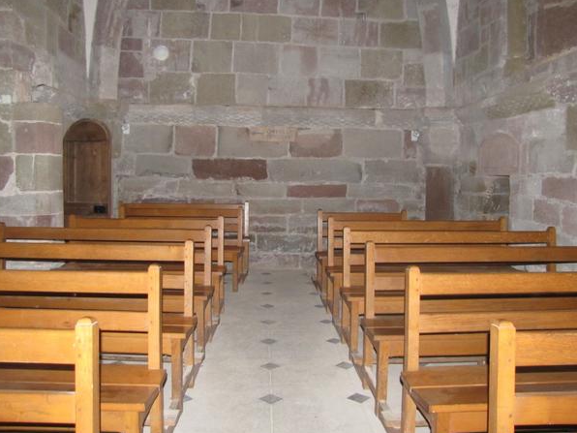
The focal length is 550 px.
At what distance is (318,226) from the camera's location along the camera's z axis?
5727mm

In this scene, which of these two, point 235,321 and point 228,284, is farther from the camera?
point 228,284

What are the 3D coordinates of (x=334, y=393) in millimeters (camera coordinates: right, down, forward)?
(270, 1041, 3226)

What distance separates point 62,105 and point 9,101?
3.58 feet

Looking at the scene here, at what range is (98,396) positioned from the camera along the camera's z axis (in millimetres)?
1537

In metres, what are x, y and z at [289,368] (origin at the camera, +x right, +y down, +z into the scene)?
(0.01, 1.00, 3.60)

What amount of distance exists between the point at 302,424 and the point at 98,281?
4.23 ft

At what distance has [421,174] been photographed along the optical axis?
7359mm

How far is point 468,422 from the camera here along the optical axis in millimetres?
2096

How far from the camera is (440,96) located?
23.4 feet

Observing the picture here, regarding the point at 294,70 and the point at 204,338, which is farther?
the point at 294,70

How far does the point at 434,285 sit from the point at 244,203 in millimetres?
4566

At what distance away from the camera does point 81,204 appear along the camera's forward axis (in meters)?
6.64

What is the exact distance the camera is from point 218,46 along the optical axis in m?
7.09

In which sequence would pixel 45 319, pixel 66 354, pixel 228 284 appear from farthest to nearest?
pixel 228 284, pixel 45 319, pixel 66 354

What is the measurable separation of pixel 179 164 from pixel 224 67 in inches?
54.8

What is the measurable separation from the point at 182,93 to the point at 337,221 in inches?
128

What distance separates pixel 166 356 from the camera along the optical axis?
12.3ft

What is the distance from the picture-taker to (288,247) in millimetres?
7270

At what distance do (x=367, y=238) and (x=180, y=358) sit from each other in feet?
5.53

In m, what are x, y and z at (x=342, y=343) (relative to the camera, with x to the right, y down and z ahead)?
(0.40, 0.95, 4.10)

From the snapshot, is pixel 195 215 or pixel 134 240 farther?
pixel 195 215

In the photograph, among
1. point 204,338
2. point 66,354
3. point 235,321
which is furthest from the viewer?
point 235,321
